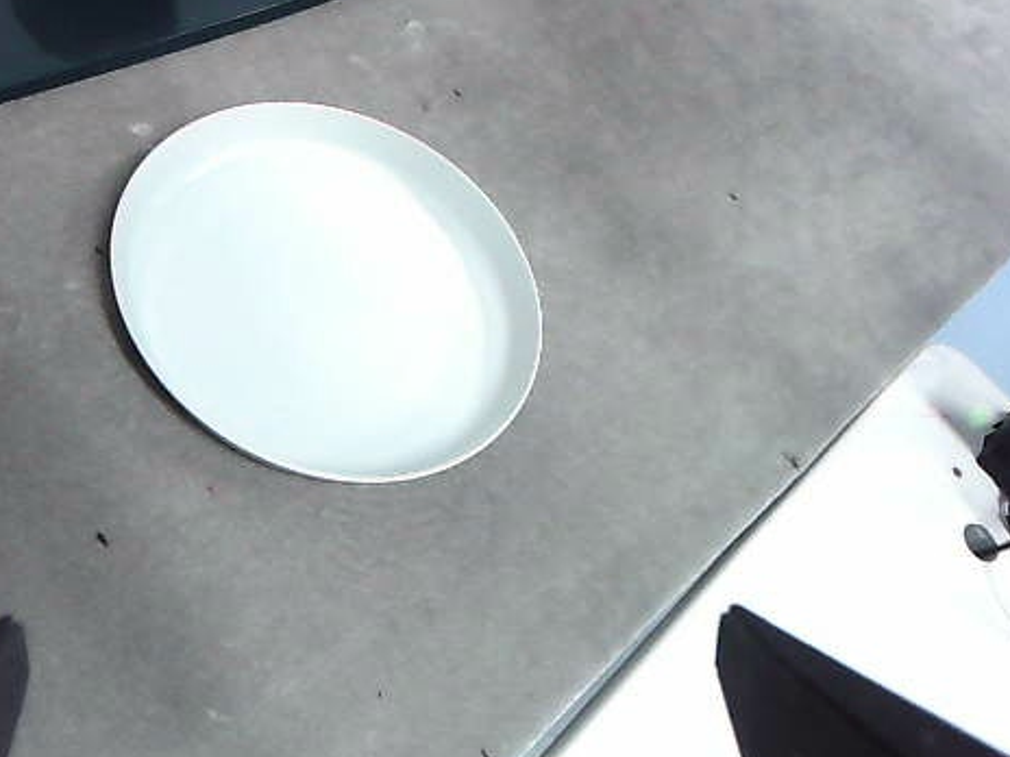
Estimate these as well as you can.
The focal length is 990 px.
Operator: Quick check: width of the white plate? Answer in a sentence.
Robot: Edge to edge, the white plate spans 187 mm.
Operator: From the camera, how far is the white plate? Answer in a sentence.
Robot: From the viewpoint of this photo, the white plate is 426 mm away.
